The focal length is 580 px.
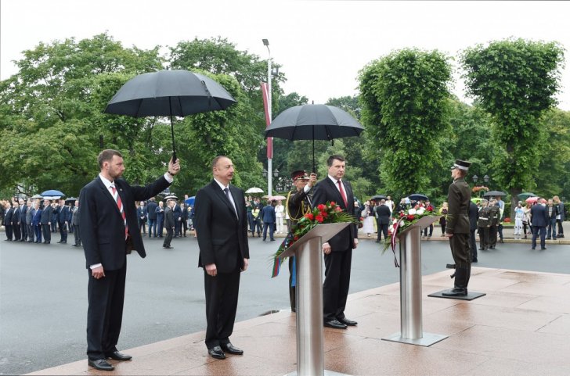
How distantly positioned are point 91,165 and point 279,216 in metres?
15.7

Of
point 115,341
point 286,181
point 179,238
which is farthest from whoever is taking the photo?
point 286,181

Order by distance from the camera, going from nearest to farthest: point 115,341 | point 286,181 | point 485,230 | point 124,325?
1. point 115,341
2. point 124,325
3. point 485,230
4. point 286,181

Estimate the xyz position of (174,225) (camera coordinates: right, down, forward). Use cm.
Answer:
(-495, 169, 2603)

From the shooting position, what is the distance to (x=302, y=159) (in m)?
58.1

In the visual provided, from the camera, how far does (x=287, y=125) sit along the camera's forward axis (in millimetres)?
8023

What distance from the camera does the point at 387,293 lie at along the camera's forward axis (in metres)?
9.50

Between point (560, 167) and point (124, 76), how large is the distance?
38.1 meters

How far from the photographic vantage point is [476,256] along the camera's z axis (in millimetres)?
15781

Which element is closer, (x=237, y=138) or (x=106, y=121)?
(x=106, y=121)

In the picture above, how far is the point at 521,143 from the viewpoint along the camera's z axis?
1224 inches

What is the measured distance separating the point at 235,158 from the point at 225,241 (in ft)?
106

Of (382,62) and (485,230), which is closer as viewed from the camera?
(485,230)

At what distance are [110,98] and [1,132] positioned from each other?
9.23 metres

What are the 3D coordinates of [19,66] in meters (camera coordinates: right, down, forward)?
(-17.69, -8.13, 38.53)

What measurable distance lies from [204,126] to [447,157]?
65.7 ft

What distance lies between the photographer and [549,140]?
166ft

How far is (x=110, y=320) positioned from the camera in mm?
5469

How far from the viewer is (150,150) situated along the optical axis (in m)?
42.3

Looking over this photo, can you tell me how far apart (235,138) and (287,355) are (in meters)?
36.9

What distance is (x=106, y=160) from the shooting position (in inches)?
212

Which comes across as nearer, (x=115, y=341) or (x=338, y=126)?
(x=115, y=341)

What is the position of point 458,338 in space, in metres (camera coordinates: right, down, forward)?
(1.91, 1.65, 6.37)
